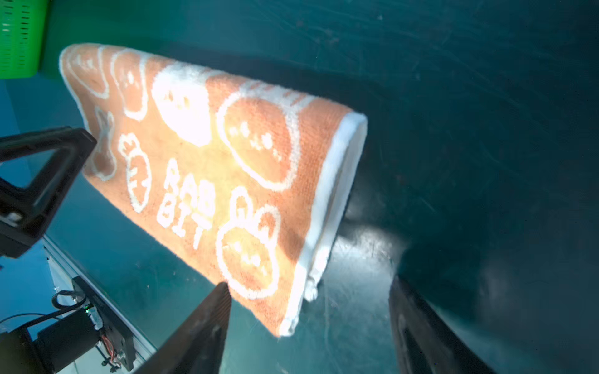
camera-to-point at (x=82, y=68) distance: 15.8 cm
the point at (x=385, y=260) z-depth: 10.1 cm
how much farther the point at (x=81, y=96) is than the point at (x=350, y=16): 8.8 cm
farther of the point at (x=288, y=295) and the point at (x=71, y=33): the point at (x=71, y=33)
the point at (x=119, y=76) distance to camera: 13.8 cm
